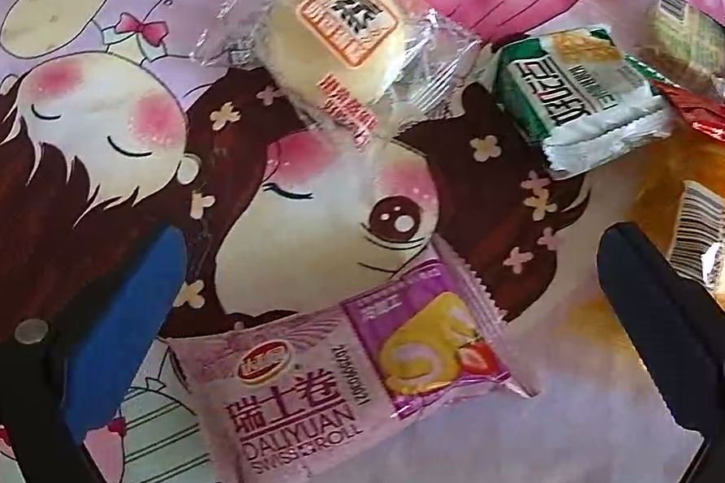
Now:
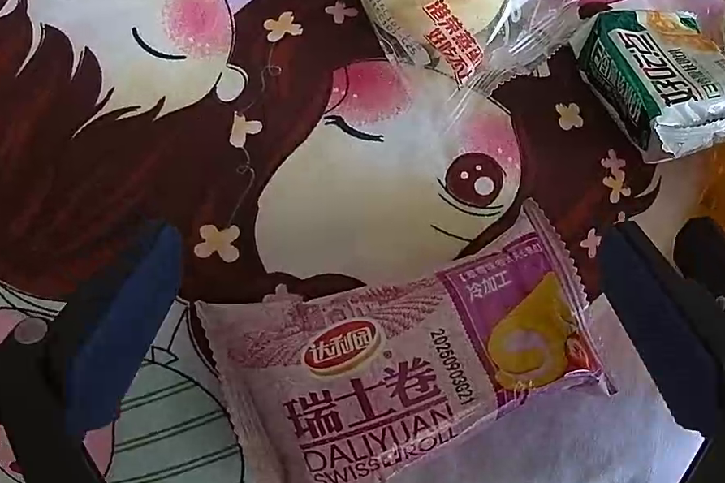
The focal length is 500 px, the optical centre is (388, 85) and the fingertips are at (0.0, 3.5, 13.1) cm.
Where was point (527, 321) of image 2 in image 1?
[416, 335]
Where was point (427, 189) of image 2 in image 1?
[353, 233]
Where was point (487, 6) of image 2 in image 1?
[370, 72]
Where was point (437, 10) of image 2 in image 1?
[328, 85]
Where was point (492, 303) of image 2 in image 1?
[384, 321]
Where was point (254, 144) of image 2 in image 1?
[209, 215]
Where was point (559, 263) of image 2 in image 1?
[465, 283]
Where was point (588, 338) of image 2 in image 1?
[496, 348]
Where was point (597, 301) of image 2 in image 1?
[527, 313]
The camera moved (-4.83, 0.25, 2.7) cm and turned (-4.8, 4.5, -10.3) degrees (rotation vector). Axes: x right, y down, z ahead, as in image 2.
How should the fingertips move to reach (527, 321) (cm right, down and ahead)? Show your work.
In image 1: (416, 335)
Lens distortion: too large to triangulate
Depth by eye ≈ 10.9 cm
Right of the camera ≈ 3.4 cm
Down from the camera ≈ 5.8 cm
Offset = (right, down, depth) - fingertips = (3.4, 5.8, 10.9) - (0.0, 3.5, 13.1) = (3.4, 2.3, -2.2) cm
Between the fingers? maybe
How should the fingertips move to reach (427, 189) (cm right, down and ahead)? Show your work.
In image 1: (353, 233)
Lens distortion: small
With the camera's turn undone = (353, 233) rotated by (4.8, -4.5, 10.3) degrees = (293, 178)
Parallax in x = 293 - 427 = -134 px
Pixels from centre = 293 - 388 = -95 px
Depth = (focal length · move right - pixels from centre · move ahead) / parallax = (500 · (-4.83) - (-95) · 2.7) / (-134) = (-2415 - (-256.5)) / (-134) = -2158.5 / (-134) = 16.1 cm
Right of the camera = (x - centre x) · depth / focal length = (427 - 388) · 16.1 / 500 = 1.3 cm
Down from the camera = (y - centre y) · depth / focal length = (189 - 85) · 16.1 / 500 = 3.3 cm
Offset = (right, down, depth) - fingertips = (1.3, 3.3, 16.1) - (0.0, 3.5, 13.1) = (1.3, -0.2, 3.0) cm
Between the fingers? no
